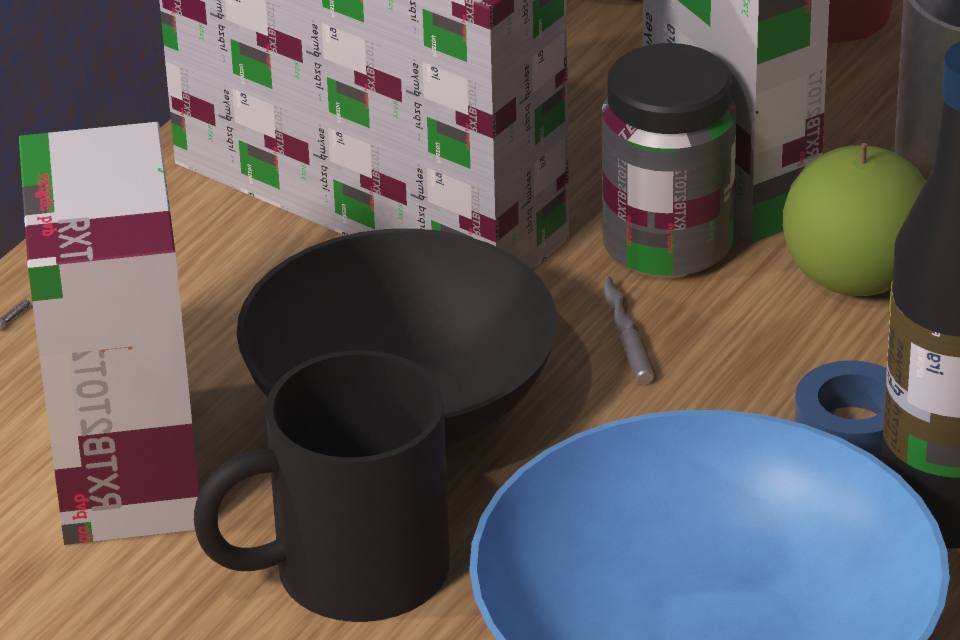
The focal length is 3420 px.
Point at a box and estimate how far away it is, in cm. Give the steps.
Location: (109, 331)
Opposite edges: (88, 129), (129, 537)
Apparent size = sqrt((129 - 88)^2 + (537 - 129)^2) = 410 px
Real size ≈ 17.8 cm
Depth = focal length * real size / apparent size = 3420 * 17.8 / 410 = 148.5 cm
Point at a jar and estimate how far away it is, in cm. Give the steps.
Location: (668, 160)
Opposite edges: (669, 43), (669, 277)
Apparent size = 277 - 43 = 234 px
Real size ≈ 11.0 cm
Depth = focal length * real size / apparent size = 3420 * 11.0 / 234 = 160.8 cm
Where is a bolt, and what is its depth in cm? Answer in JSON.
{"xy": [13, 313], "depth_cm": 161.0}
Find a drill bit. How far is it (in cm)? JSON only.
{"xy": [628, 335], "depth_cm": 157.8}
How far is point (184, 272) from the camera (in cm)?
163.9
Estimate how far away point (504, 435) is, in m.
1.537
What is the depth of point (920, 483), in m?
1.453
